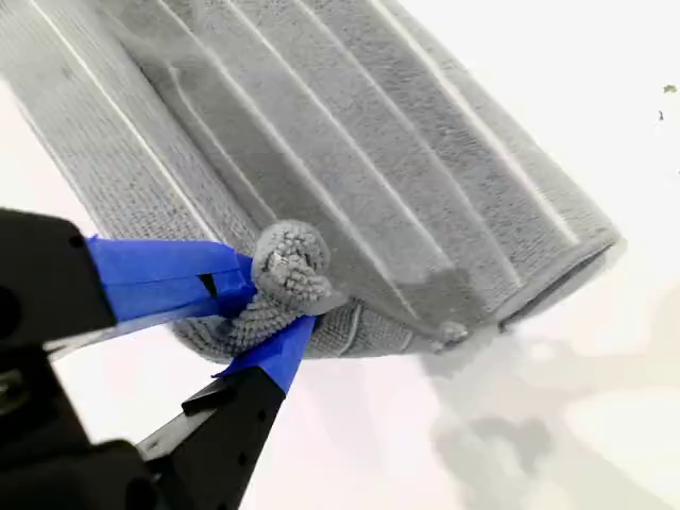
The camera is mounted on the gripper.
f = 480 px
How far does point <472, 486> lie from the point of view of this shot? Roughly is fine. 203 mm.
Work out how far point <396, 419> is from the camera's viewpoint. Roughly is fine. 221 mm.
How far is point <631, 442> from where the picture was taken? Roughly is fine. 173 mm.
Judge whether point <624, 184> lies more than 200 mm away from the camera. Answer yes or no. No.
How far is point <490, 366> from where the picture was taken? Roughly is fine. 201 mm.
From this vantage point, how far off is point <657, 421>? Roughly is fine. 168 mm.
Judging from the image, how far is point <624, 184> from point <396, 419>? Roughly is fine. 135 mm.
